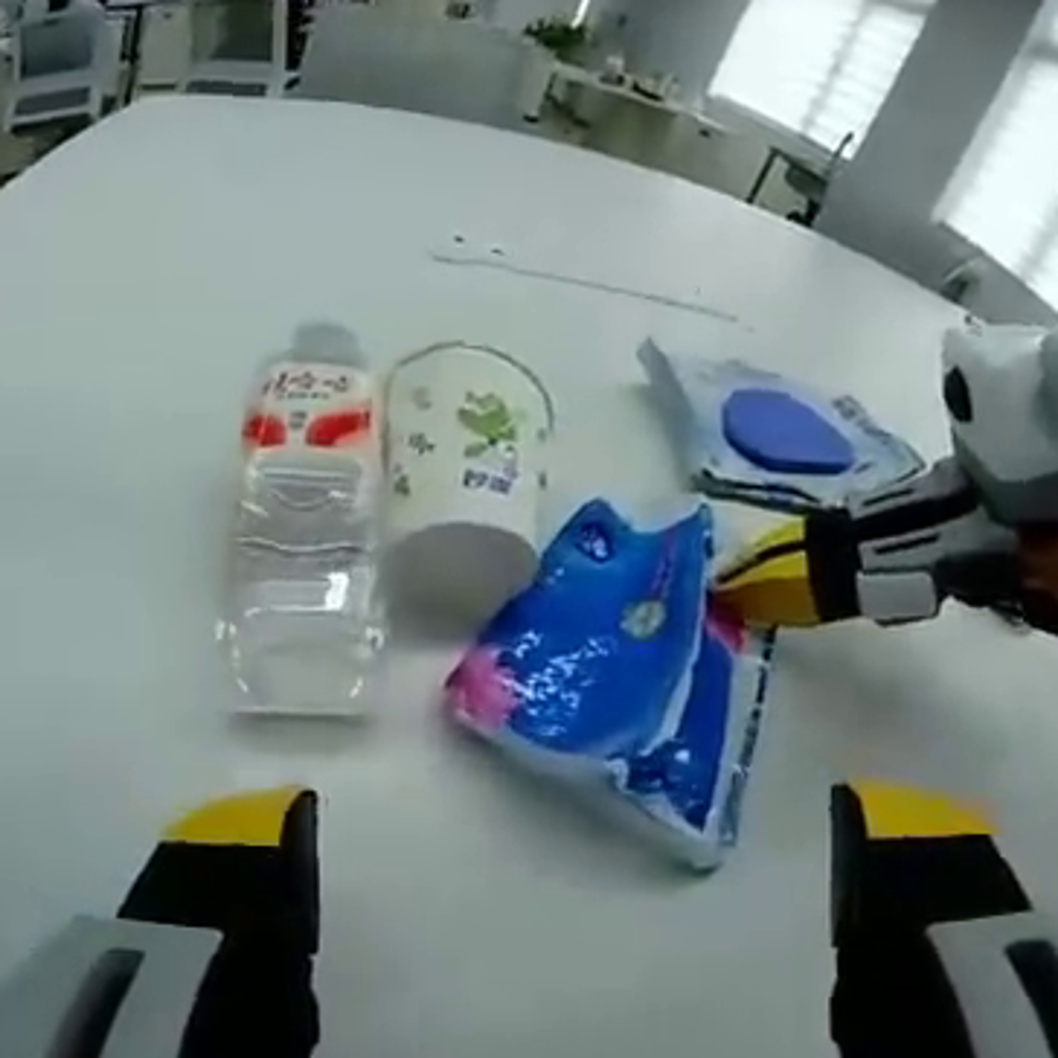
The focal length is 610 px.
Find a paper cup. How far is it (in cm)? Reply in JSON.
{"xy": [463, 408], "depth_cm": 21.0}
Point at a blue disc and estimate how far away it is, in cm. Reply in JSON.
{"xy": [786, 437], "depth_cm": 38.0}
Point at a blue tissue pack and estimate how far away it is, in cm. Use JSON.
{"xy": [606, 678], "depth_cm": 20.6}
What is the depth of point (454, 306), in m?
0.382
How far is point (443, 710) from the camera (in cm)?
19.6
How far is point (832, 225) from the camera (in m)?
2.816
